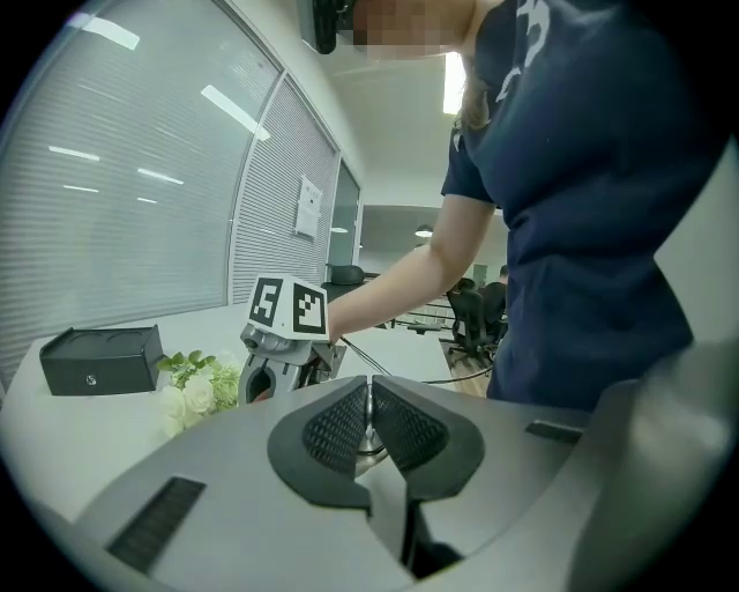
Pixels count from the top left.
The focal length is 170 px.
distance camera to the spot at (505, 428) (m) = 0.040
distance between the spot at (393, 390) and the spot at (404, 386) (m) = 0.007
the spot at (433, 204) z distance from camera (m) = 2.578
